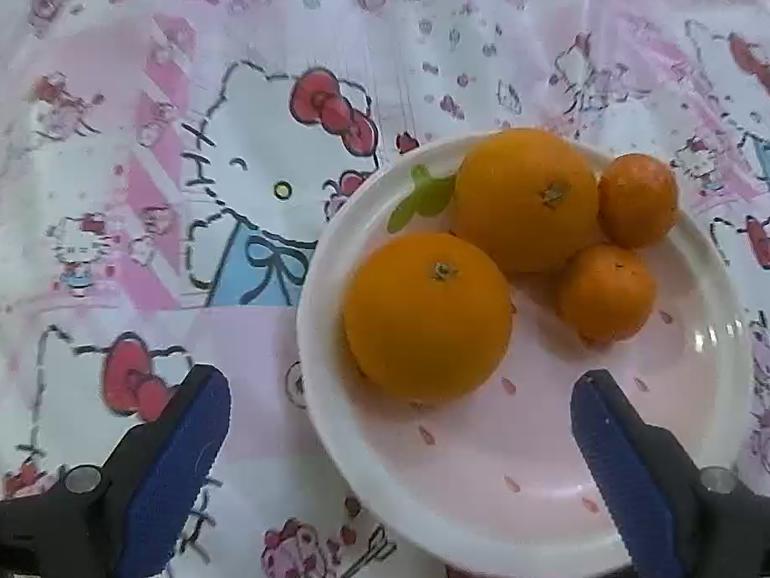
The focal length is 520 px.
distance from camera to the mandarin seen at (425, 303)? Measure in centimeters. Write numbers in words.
seventeen centimetres
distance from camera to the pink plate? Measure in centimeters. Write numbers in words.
nineteen centimetres
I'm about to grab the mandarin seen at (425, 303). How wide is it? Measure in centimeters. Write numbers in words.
six centimetres
